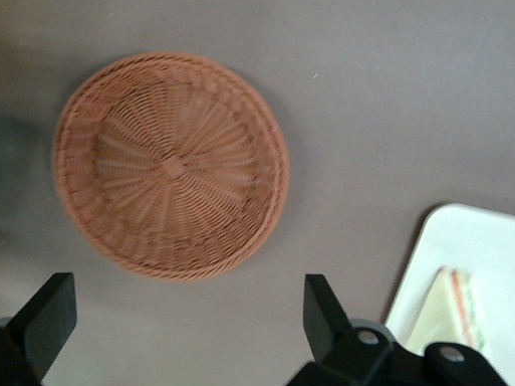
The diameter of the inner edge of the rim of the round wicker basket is 27.4 cm.
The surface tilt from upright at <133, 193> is 88 degrees.
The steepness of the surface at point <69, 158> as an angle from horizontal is 59 degrees.
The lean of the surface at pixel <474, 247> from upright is 89 degrees.
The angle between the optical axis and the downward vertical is 20 degrees.
